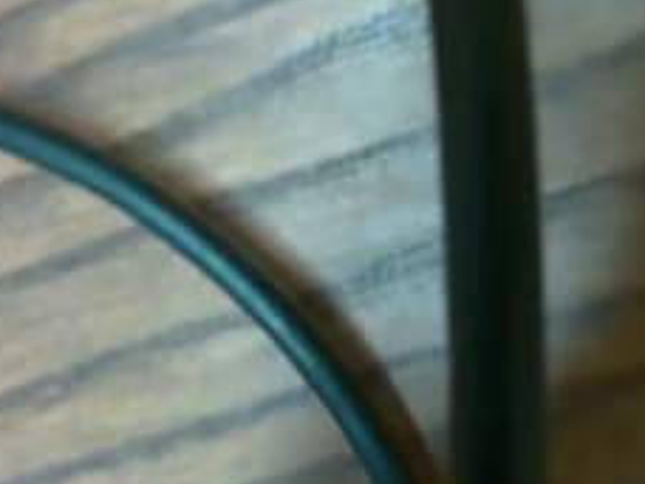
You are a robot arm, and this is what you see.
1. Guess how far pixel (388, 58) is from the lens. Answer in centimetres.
About 8.9 centimetres.
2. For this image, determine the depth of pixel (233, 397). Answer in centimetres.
I'd say 9.9 centimetres.
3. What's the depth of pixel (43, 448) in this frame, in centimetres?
Its depth is about 10.7 centimetres.
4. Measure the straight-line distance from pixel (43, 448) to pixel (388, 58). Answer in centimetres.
I'd say 5.8 centimetres.
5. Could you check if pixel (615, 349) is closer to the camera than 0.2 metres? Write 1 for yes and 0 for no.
1
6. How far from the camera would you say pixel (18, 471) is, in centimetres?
Its depth is about 10.9 centimetres.
